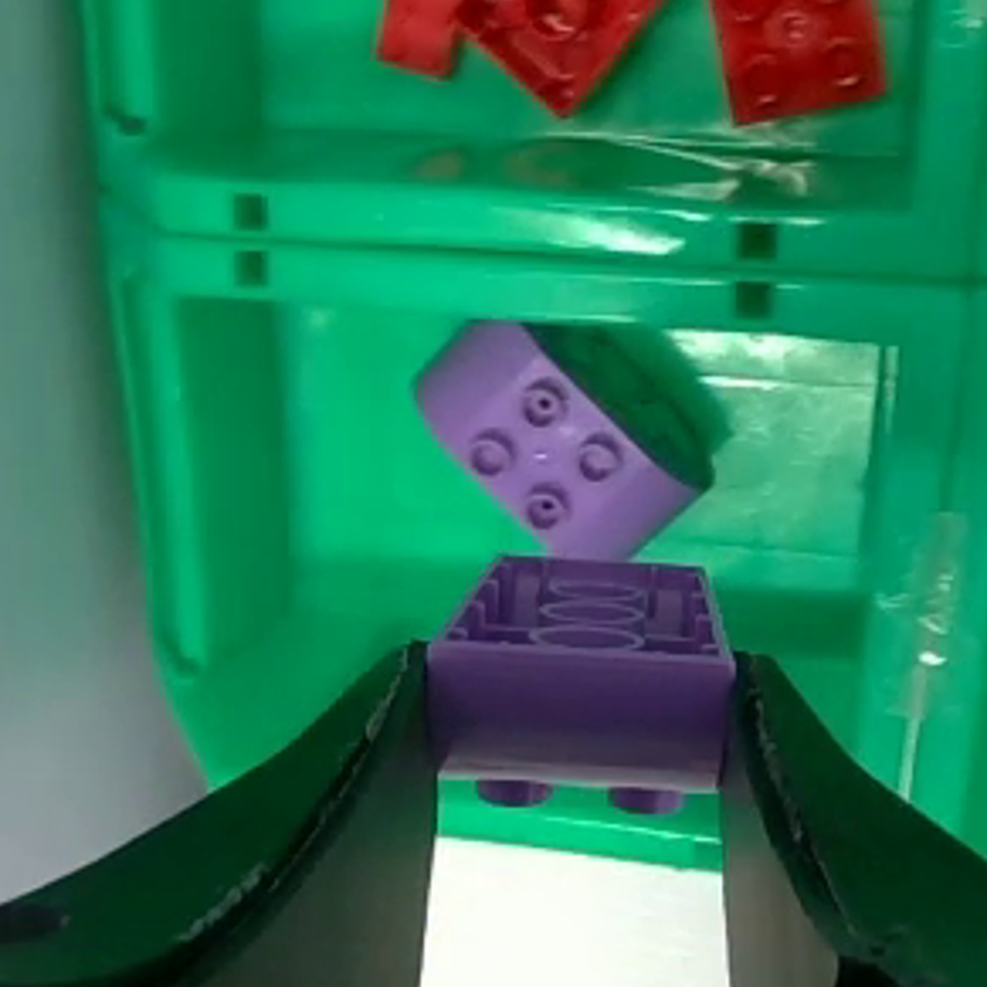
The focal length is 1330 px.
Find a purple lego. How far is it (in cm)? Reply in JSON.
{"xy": [547, 415], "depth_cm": 27.7}
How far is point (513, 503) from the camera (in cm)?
28.7
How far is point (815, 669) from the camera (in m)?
0.325
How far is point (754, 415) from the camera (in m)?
0.309
